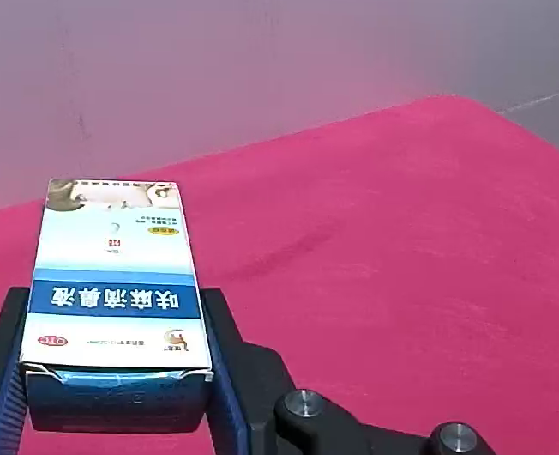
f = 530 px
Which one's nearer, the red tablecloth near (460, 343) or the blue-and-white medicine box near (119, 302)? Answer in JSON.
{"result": "blue-and-white medicine box"}
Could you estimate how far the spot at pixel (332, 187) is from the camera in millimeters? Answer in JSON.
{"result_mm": 473}
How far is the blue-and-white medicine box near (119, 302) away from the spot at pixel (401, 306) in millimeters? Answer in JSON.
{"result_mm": 283}
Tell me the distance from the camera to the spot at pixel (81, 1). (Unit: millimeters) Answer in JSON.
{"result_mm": 379}
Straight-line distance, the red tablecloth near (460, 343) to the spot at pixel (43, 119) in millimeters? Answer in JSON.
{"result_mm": 376}
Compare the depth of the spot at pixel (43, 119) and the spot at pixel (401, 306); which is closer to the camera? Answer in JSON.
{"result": "spot at pixel (401, 306)"}
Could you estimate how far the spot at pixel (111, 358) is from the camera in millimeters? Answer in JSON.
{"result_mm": 94}
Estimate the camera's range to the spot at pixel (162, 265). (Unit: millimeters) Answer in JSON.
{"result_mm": 119}
